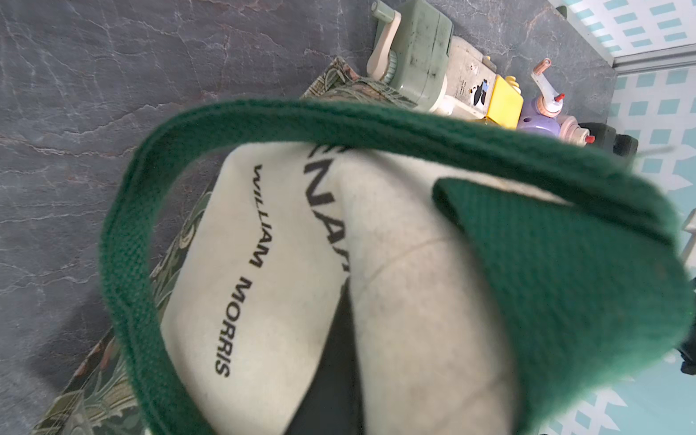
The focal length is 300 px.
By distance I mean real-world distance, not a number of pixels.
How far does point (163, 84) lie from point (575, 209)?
0.28 m

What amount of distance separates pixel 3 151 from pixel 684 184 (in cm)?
109.8

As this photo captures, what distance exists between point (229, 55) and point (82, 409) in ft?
0.92

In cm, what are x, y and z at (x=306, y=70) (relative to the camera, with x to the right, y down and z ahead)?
(-4.3, -14.2, 30.9)

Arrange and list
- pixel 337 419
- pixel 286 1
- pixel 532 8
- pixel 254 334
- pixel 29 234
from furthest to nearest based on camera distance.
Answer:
1. pixel 532 8
2. pixel 286 1
3. pixel 29 234
4. pixel 254 334
5. pixel 337 419

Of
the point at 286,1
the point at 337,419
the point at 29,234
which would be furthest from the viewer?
the point at 286,1

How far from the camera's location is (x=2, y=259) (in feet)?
0.64

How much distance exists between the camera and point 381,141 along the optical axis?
82mm

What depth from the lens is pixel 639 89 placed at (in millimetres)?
731

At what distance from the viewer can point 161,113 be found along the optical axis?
238 millimetres

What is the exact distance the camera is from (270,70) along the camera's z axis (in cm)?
28.8

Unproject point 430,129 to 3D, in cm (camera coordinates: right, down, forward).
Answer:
(2.1, -2.1, 7.4)

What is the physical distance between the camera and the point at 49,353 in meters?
0.20

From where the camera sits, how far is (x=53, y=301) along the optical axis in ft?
0.68

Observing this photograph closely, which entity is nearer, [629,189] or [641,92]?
[629,189]

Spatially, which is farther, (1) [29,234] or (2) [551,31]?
(2) [551,31]

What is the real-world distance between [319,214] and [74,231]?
213 millimetres

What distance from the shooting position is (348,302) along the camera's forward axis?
0.07m

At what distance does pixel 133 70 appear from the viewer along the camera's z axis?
228 mm

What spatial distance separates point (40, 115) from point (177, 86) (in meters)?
0.09

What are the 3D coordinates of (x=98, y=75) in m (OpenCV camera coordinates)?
(-0.178, -0.095, 0.217)

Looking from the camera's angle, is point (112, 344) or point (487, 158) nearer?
point (487, 158)
